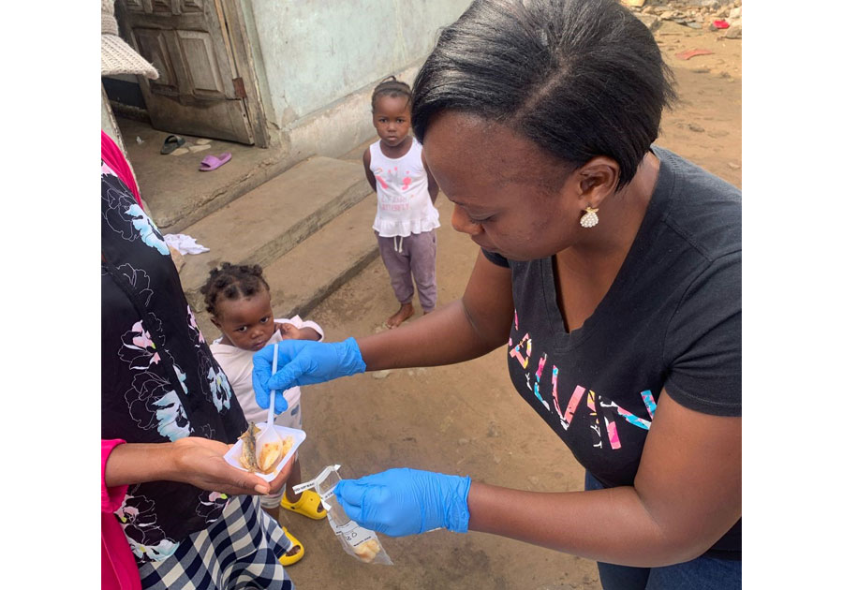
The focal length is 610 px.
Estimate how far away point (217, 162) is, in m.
5.090
